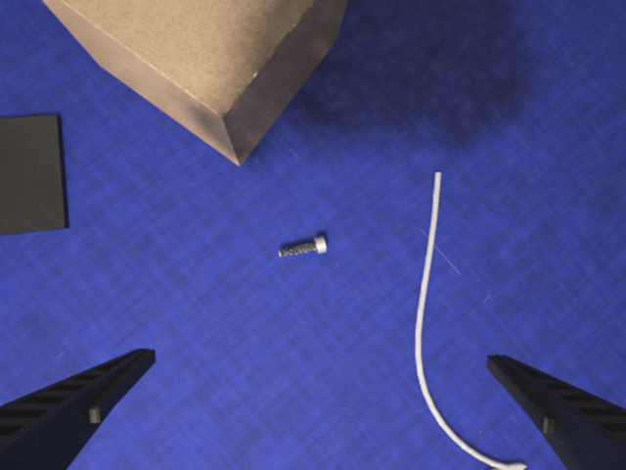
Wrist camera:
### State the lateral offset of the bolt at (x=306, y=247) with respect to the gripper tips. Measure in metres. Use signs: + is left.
+0.01

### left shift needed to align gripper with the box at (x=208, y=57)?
yes

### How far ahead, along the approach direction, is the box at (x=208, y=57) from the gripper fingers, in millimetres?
78

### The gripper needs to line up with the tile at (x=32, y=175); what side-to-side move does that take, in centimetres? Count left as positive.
+19

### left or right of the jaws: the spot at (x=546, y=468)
right

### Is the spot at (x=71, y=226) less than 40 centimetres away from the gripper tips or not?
yes

